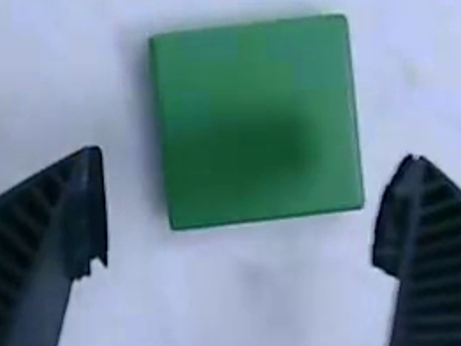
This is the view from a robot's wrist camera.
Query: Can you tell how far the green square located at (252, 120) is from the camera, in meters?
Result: approx. 0.139 m
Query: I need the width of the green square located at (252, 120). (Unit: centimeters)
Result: approx. 3.5 cm
